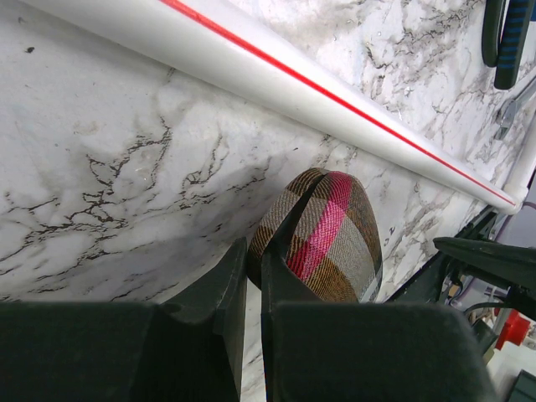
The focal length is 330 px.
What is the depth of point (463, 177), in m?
0.30
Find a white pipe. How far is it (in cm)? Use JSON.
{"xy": [205, 38], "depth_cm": 9.2}
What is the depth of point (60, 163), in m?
0.10
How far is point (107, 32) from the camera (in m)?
0.08
